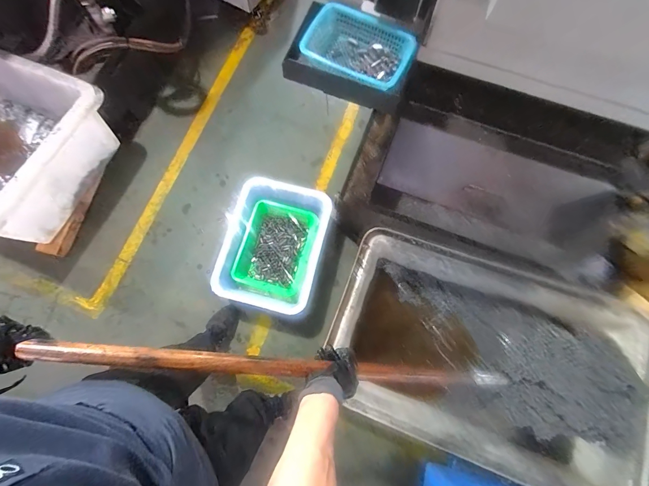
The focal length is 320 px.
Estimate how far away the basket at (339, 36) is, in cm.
74.9
